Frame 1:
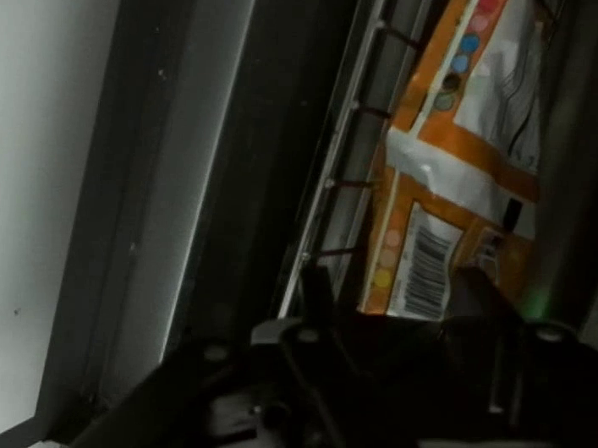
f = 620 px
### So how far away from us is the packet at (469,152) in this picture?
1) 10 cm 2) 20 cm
2

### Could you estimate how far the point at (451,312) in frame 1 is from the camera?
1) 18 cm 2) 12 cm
1

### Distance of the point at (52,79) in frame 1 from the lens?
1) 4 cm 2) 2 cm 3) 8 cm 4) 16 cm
4

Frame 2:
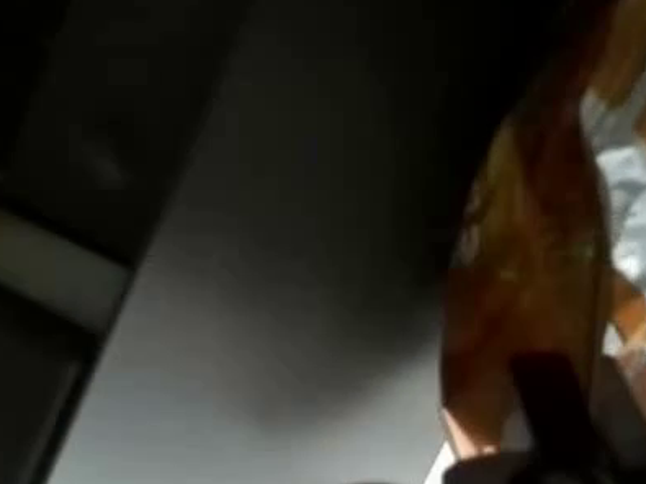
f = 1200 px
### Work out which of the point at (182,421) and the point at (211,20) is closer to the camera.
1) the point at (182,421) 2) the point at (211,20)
2

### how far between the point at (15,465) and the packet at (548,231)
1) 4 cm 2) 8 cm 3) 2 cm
2

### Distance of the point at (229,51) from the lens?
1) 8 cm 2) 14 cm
2

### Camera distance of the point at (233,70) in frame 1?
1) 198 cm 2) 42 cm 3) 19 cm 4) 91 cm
3

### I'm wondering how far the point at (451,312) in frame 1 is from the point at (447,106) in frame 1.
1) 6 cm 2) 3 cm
1

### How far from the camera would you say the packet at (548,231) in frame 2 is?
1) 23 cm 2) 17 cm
2

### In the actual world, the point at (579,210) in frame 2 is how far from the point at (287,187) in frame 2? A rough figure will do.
4 cm

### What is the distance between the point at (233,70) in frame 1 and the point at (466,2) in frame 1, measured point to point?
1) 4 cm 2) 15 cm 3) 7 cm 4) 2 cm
3

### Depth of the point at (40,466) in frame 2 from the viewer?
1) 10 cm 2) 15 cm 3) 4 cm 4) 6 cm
2

